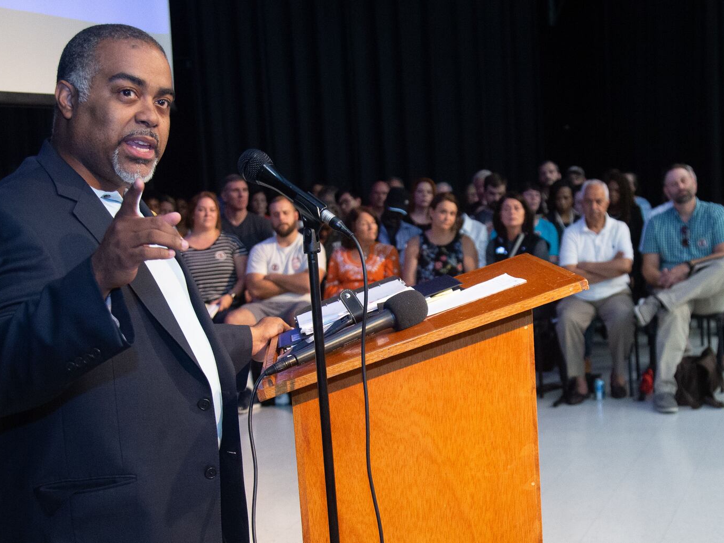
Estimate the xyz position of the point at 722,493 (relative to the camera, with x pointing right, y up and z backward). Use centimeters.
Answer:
(140, -86, -292)

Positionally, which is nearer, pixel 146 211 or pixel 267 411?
pixel 146 211

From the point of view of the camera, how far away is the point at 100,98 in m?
1.24

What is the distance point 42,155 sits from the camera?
1.25 meters

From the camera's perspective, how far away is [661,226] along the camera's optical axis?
15.2ft

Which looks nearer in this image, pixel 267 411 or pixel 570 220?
pixel 267 411

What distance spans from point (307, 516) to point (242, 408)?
10.6 feet

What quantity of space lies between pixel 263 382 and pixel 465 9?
833cm

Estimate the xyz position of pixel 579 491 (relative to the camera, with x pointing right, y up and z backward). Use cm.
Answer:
(88, -89, -305)

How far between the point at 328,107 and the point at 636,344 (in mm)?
5164

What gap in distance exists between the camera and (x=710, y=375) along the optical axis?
162 inches

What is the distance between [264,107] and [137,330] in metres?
7.61

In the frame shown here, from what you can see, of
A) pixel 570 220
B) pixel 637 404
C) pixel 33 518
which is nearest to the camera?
pixel 33 518

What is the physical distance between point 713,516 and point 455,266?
2367 mm

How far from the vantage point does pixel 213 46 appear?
324 inches

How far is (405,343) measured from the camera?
4.37ft

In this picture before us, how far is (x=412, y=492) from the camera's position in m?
1.49

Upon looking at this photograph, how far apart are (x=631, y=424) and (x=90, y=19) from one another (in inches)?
168

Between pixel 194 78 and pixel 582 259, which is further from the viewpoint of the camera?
pixel 194 78

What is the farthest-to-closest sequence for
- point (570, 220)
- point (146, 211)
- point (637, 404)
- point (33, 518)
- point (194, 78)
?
point (194, 78)
point (570, 220)
point (637, 404)
point (146, 211)
point (33, 518)

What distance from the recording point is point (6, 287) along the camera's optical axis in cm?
104

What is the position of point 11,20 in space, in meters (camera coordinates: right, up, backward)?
(-2.21, 1.58, -4.72)

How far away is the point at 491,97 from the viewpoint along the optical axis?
359 inches
